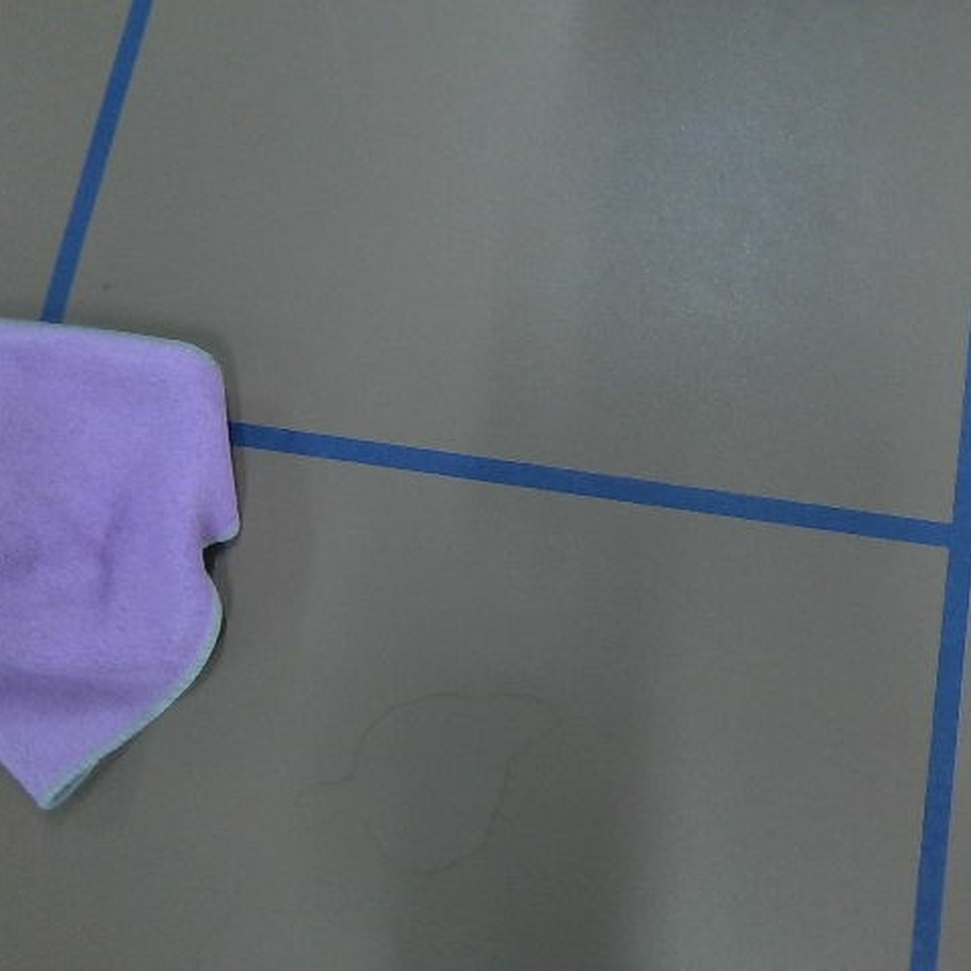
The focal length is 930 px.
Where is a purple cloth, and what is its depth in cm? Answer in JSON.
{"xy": [102, 480], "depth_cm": 36.5}
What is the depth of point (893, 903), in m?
0.36
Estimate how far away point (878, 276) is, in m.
0.40
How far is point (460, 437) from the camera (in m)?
0.40
